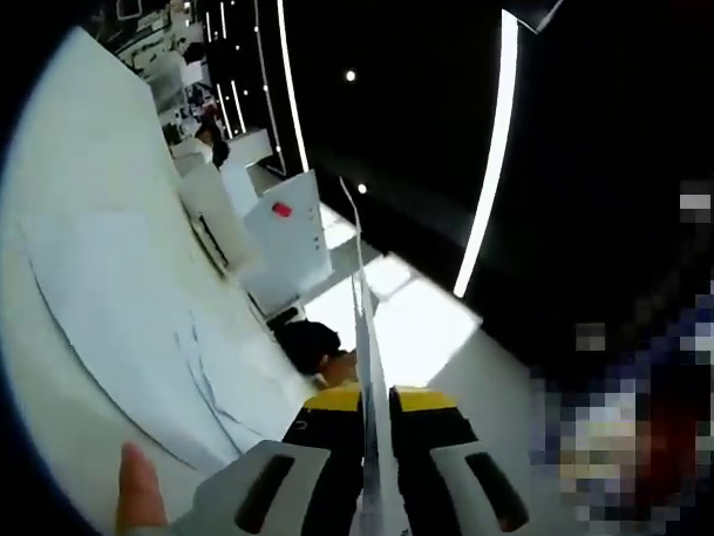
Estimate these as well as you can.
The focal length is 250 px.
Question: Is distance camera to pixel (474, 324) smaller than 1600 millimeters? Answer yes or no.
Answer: No.

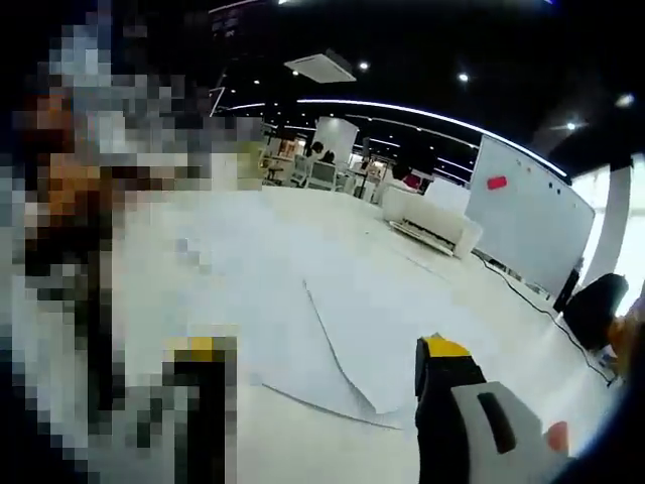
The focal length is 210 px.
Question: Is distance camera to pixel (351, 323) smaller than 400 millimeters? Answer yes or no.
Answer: Yes.

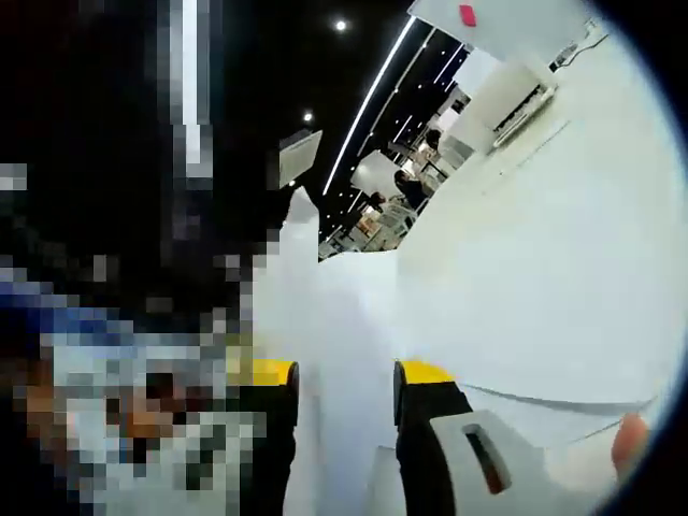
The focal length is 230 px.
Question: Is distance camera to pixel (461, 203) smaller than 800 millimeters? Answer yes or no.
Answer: Yes.

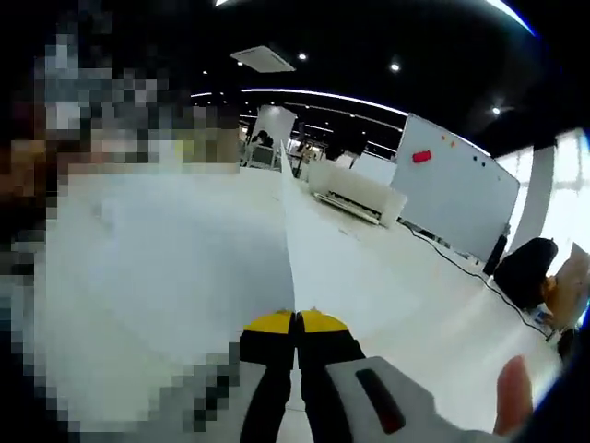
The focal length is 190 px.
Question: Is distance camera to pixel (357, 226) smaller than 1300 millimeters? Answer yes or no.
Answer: Yes.

